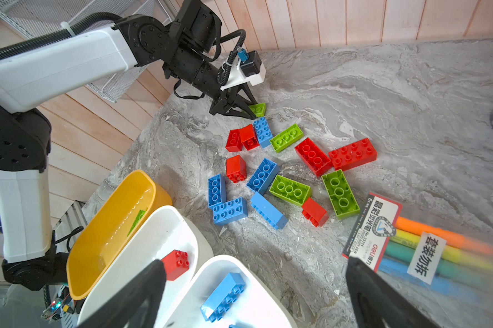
**Picture-wise, does getting the long green brick at (337, 187) to the white label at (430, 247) require moving it down or up?**
Down.

**From the camera's view, does the white label sit to the right or to the left of the long green brick at (337, 187)?**
Right.

